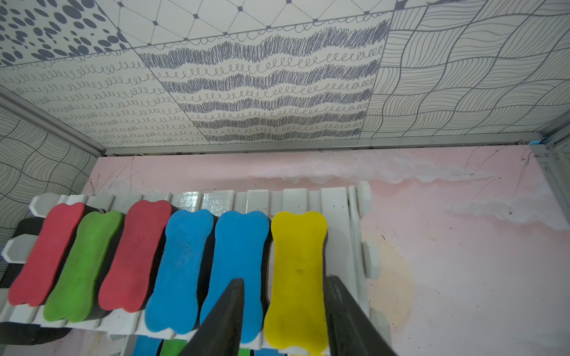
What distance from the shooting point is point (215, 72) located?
36.9 cm

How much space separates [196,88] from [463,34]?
0.450m

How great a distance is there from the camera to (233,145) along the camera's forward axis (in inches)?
22.10

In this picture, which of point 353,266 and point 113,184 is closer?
point 353,266

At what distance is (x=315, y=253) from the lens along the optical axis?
0.392 ft

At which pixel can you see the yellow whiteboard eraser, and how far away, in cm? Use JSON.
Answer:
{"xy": [297, 246], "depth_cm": 12.3}

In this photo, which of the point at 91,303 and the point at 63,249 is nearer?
the point at 91,303

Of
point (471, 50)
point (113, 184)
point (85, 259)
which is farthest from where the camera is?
point (113, 184)

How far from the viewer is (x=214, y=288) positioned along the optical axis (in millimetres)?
123

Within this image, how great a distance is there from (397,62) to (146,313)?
0.423 metres

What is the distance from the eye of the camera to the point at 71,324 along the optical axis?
5.99 inches

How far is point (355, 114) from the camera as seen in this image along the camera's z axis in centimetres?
43.5

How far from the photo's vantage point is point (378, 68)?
13.31 inches

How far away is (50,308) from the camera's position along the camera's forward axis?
135 millimetres

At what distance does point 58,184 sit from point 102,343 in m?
0.430

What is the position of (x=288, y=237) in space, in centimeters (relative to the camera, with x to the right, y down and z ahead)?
(0.4, 3.7, 12.7)

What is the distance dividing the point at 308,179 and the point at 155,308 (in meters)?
0.380

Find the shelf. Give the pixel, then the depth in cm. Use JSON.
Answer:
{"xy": [336, 203], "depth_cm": 15.3}

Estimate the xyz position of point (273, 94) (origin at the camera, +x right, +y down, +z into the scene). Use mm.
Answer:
(-16, -150, 403)
